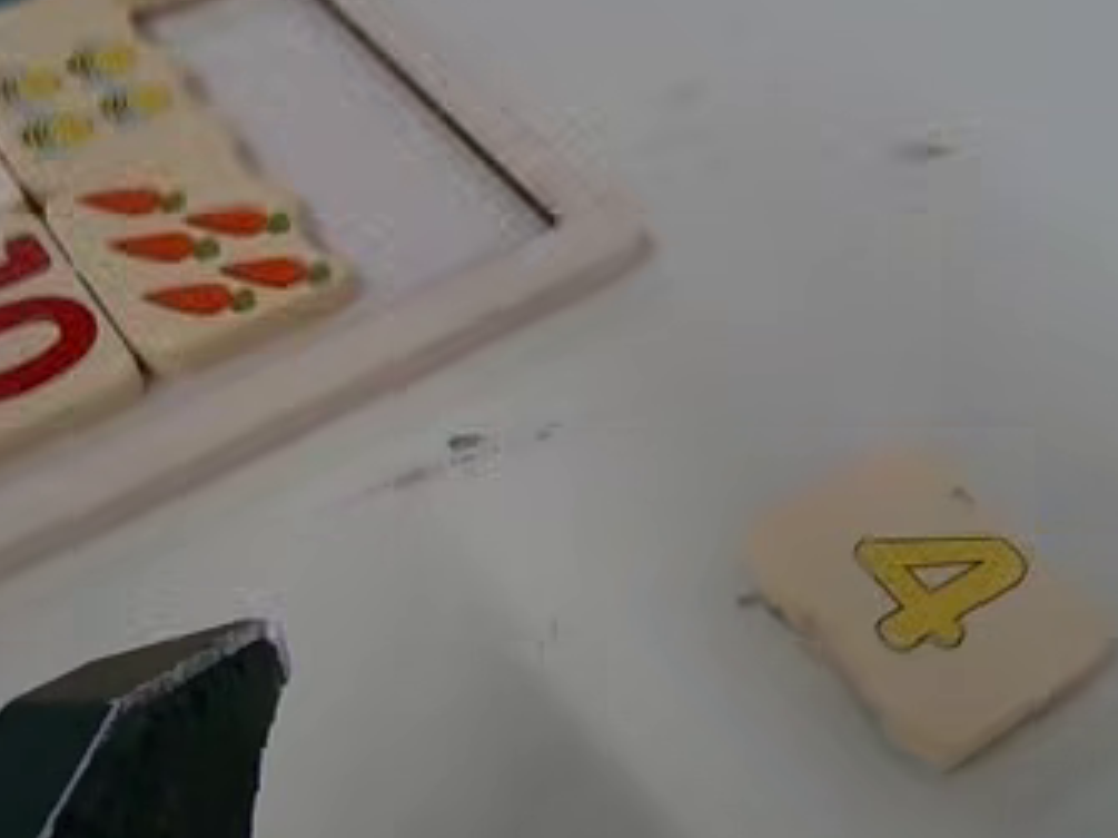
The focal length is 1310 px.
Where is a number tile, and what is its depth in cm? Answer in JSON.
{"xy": [929, 605], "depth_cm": 14.3}
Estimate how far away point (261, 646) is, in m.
0.098
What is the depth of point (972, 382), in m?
0.164
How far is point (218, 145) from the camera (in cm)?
17.8
